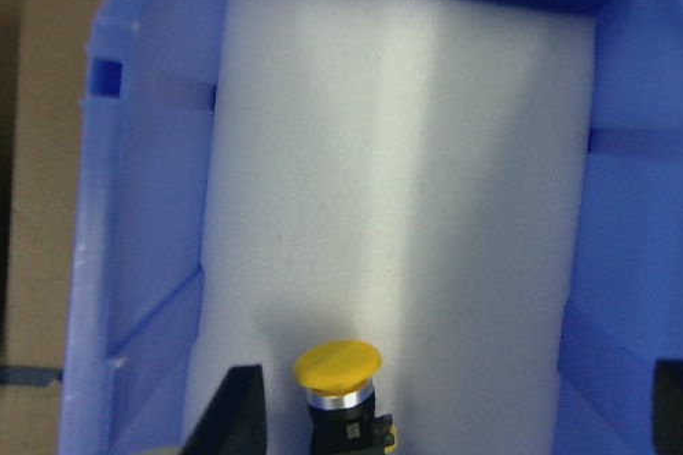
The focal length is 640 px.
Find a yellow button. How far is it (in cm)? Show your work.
Location: (337, 367)
Edges: (298, 381), (380, 353)
Size in pixels = √((380 - 298)² + (381 - 353)²) = 87 px
True size ≈ 3.8 cm
Depth = focal length · true size / size in pixels = 640 · 3.8 / 87 = 28.0 cm
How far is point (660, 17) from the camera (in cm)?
24.8
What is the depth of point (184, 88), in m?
0.237
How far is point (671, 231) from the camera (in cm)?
22.8
